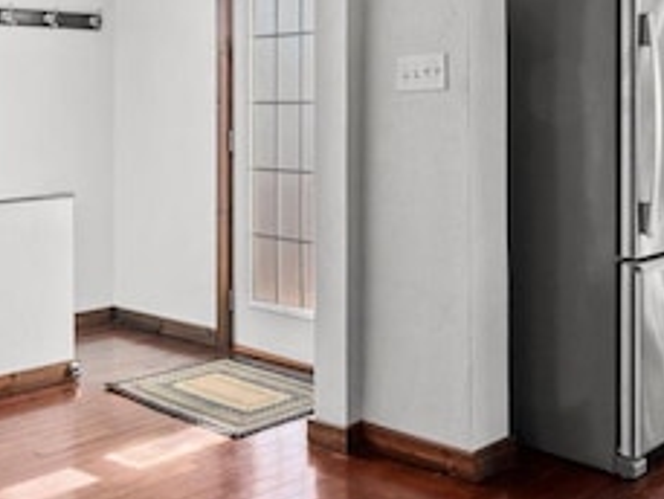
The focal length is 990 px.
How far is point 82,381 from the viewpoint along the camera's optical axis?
4.82m

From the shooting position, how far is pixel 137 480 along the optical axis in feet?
11.5

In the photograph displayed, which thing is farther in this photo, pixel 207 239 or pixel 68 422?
pixel 207 239

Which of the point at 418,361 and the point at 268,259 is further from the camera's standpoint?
the point at 268,259

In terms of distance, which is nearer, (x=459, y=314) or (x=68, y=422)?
(x=459, y=314)

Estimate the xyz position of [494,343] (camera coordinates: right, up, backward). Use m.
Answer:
(0.56, -0.32, -3.39)

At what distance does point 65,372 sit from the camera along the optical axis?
474cm

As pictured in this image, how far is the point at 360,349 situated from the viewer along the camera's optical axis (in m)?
3.66

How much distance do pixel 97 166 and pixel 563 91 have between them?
11.2 feet

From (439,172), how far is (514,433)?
1.00 meters

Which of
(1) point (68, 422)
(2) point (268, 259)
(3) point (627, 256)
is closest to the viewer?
(3) point (627, 256)

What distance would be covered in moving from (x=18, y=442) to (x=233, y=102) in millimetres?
2043

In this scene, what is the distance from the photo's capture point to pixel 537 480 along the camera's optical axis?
10.9 feet

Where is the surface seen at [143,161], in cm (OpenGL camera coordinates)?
(-107, 53, -582)

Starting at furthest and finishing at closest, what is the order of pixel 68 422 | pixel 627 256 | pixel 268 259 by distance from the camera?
pixel 268 259 → pixel 68 422 → pixel 627 256

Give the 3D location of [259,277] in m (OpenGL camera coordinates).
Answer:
(-0.36, -0.13, -5.18)

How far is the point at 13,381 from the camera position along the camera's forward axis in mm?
4584

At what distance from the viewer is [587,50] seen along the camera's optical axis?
10.5 feet

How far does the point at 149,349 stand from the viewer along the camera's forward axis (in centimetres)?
542

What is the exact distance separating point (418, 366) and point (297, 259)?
160cm

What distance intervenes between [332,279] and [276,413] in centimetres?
80

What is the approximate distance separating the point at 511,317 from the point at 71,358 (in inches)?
87.0

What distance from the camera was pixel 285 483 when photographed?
340 centimetres
